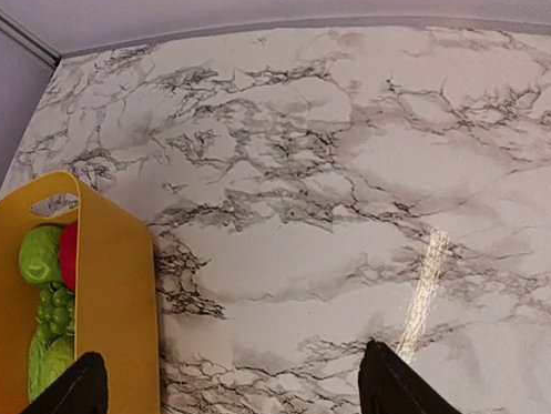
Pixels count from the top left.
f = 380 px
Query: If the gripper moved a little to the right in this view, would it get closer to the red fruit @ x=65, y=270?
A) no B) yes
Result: A) no
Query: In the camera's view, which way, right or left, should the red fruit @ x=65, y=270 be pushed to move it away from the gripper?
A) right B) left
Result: B) left
